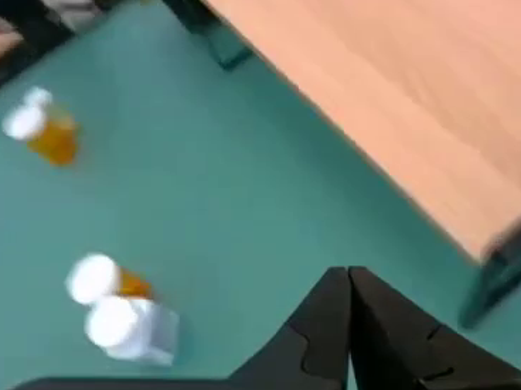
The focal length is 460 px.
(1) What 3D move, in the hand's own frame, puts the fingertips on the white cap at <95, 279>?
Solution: 0.185 meters left, 0.138 meters down, 0.243 meters forward.
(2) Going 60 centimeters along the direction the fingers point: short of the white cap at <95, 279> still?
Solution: No.
